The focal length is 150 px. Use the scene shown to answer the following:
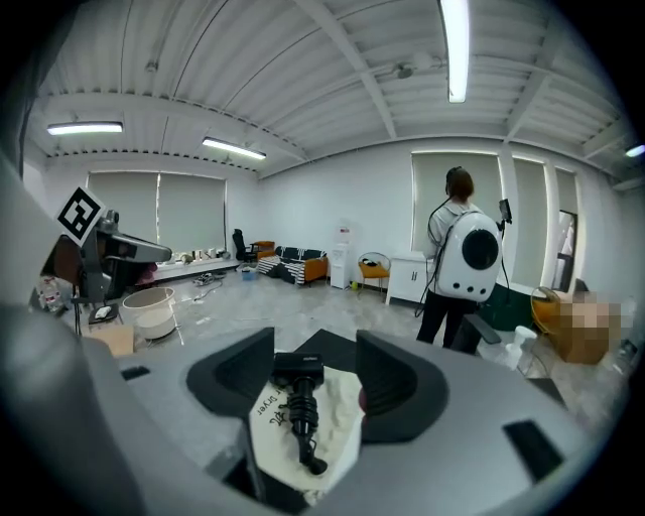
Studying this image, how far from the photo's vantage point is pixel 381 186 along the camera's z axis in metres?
2.385

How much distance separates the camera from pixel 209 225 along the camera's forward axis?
3445 mm

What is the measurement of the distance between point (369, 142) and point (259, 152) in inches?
76.76

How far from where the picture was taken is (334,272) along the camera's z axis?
2874 mm

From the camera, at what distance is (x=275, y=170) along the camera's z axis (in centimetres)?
359.6

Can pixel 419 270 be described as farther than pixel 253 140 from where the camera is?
No

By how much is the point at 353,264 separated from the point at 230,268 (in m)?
3.221

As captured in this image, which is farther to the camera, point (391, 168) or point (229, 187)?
point (229, 187)

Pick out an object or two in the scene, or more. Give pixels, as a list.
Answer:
- hair dryer (295, 381)
- bag (338, 428)

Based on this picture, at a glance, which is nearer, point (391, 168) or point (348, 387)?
point (348, 387)

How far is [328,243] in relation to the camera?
3.181m

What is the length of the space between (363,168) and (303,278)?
2.336 metres

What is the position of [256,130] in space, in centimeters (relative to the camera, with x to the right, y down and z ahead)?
(-92.8, -208.7, 196.8)

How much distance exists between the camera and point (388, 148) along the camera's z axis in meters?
2.180

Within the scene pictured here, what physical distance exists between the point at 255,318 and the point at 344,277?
1.688 m

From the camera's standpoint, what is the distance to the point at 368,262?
235.7 centimetres

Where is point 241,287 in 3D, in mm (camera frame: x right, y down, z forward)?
(-1388, 573, 2750)

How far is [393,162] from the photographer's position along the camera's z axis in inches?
86.20
